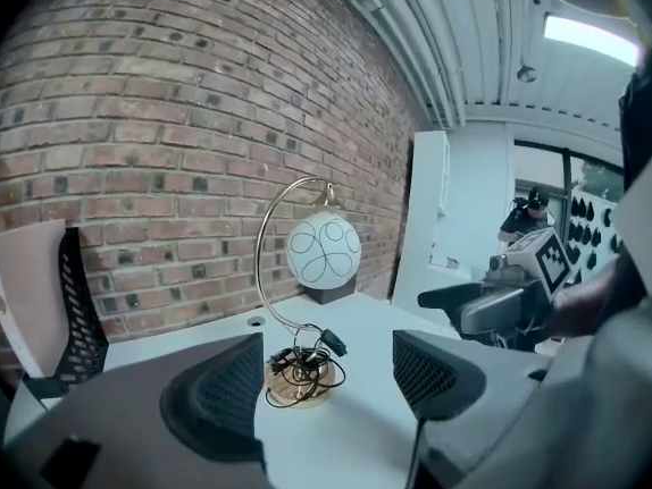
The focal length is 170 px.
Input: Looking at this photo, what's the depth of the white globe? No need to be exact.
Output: roughly 0.25 m
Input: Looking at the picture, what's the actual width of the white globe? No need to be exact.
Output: roughly 0.12 m
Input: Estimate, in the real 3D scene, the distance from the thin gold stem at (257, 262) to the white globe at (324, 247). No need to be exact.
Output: roughly 0.09 m
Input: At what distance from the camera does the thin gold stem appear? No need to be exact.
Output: roughly 0.20 m
